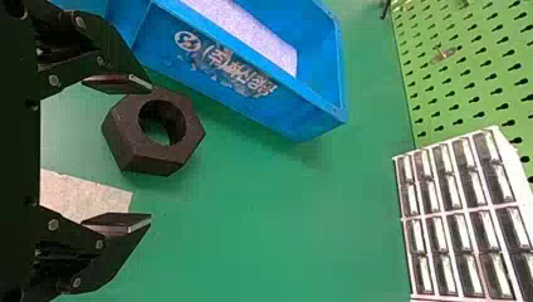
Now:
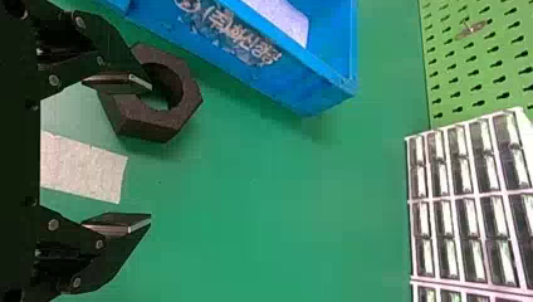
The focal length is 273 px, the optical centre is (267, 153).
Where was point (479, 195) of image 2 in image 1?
[468, 210]
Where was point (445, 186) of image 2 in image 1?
[435, 203]
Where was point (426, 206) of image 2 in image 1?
[419, 223]
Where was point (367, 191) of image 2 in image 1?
[362, 212]
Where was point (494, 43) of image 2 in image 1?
[465, 67]
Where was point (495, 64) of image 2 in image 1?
[469, 86]
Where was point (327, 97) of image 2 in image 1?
[320, 124]
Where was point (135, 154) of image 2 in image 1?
[140, 189]
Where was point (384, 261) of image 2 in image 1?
[383, 281]
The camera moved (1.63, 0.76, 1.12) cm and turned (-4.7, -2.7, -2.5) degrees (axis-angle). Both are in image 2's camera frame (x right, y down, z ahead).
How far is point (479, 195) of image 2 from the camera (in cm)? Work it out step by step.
Match in image 1: (468, 210)
Lens distortion: small
Corrected for the turn = (468, 210) rotated by (4.7, 2.7, 2.5) degrees = (483, 198)
Shift in x = 483 - 479 = 4 px, too small to triangulate
Estimated depth ≈ 51.0 cm
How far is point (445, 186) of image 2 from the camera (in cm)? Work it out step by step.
Match in image 1: (435, 203)
Lens distortion: small
Corrected for the turn = (435, 203) rotated by (4.7, 2.7, 2.5) degrees = (449, 189)
Shift in x = 449 - 445 = 4 px, too small to triangulate
Estimated depth ≈ 56.2 cm
